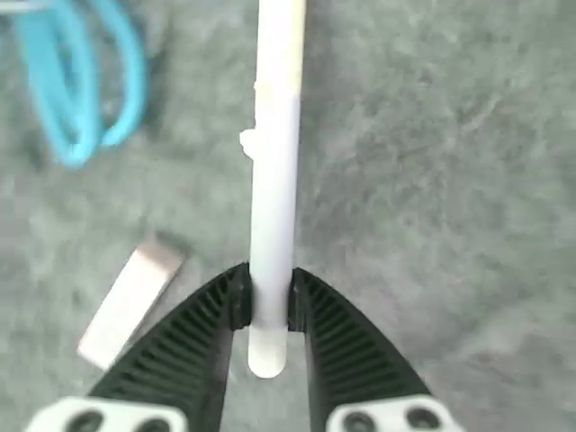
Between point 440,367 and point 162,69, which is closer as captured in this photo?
point 162,69

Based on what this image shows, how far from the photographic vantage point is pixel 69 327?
185mm

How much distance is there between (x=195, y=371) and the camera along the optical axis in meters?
0.087

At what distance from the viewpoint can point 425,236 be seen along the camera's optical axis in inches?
6.60

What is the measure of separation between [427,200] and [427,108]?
0.036m

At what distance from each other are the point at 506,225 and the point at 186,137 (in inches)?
5.20

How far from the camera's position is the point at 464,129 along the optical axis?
15.3 cm

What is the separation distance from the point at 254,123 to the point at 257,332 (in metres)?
0.076

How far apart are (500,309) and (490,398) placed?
0.049 metres

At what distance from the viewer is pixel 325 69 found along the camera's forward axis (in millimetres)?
146

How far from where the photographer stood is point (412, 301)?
17.7 cm

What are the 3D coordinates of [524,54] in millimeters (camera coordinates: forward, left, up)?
(144, -81, 57)

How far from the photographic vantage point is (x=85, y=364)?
0.628 ft

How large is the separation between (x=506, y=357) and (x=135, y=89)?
0.633ft

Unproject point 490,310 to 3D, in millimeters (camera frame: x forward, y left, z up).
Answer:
(178, -85, -41)

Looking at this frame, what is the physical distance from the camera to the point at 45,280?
178 millimetres

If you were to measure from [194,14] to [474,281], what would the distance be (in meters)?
0.152

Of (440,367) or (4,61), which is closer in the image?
(4,61)

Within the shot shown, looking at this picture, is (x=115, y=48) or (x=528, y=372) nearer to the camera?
(x=115, y=48)

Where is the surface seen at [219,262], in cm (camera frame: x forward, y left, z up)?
(17.3, 3.3, -2.0)

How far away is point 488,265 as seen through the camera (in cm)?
17.1
